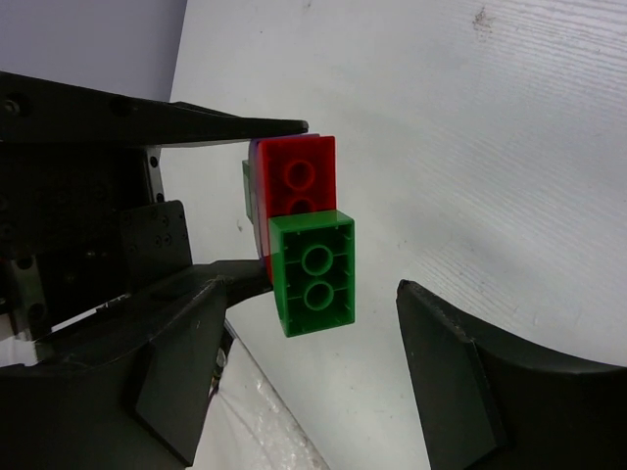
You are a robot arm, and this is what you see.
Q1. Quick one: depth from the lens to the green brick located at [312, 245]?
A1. Somewhere near 155 millimetres.

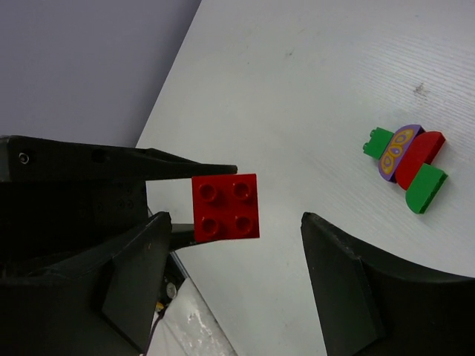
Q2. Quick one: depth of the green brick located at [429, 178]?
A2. Somewhere near 276 millimetres.

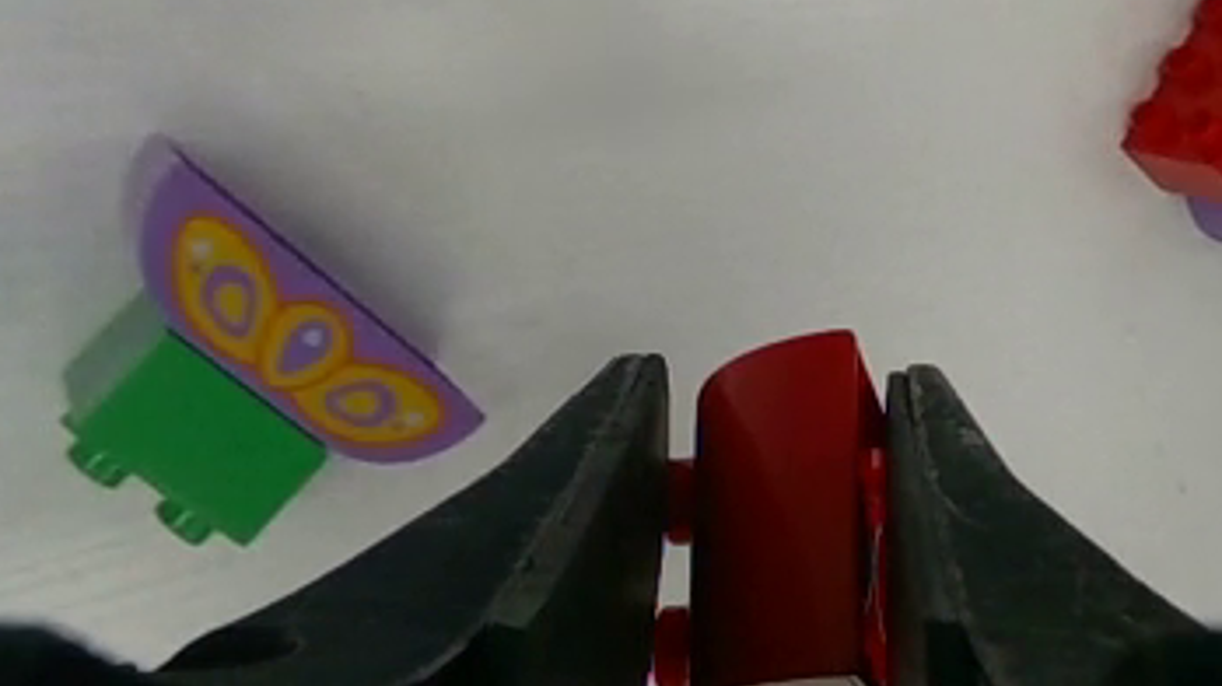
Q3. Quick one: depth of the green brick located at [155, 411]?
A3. Somewhere near 197 millimetres.

